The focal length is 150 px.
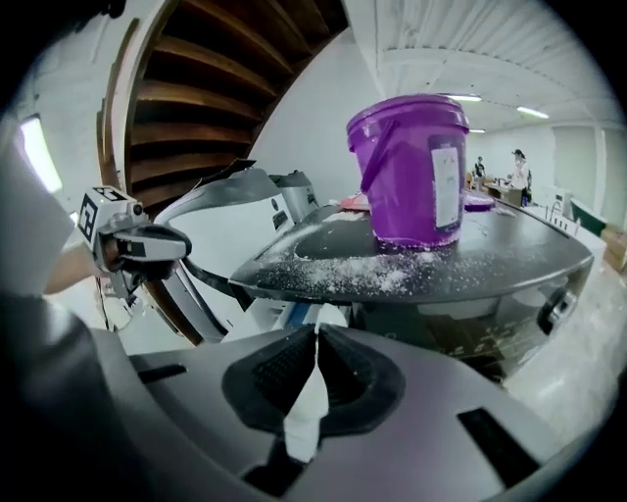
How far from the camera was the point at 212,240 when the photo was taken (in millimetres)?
395

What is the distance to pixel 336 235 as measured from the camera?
0.273m

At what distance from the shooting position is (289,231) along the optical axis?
0.381 m

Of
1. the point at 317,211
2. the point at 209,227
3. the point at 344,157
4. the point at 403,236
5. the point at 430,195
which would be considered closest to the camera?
the point at 430,195

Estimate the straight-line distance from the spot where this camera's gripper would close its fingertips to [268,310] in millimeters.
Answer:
166

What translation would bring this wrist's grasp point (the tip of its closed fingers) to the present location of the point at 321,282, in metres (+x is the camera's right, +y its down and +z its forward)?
(0.012, -0.020, 0.048)

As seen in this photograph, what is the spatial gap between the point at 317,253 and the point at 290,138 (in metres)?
1.565

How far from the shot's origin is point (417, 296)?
0.103 m

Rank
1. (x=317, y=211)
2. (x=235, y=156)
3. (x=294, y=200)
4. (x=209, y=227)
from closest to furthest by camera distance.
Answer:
1. (x=209, y=227)
2. (x=317, y=211)
3. (x=294, y=200)
4. (x=235, y=156)

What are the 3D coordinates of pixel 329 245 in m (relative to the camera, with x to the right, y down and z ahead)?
(0.020, -0.009, 0.239)

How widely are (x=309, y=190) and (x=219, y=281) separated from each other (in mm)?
1014

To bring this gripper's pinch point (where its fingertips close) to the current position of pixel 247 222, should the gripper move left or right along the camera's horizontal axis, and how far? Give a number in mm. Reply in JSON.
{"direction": "left", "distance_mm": 215}

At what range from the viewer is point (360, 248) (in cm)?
20.3

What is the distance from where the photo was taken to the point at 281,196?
0.687 metres

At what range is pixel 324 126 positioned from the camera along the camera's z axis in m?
1.148

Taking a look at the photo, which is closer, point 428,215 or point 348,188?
point 428,215

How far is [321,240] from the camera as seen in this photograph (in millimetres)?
269

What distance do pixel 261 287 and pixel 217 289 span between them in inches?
15.42

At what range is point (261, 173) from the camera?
548 millimetres

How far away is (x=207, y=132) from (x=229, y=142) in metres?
0.278

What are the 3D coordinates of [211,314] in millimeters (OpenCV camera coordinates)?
(-428, 254, 497)

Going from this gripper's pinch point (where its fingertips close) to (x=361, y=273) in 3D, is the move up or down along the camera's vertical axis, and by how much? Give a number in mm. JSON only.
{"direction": "up", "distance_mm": 30}

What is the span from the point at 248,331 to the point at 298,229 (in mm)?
258

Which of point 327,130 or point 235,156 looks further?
point 235,156

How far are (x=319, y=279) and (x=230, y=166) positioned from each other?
602 millimetres

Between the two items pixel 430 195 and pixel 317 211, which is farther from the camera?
pixel 317 211

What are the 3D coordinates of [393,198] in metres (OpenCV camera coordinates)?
(0.089, -0.062, 0.157)
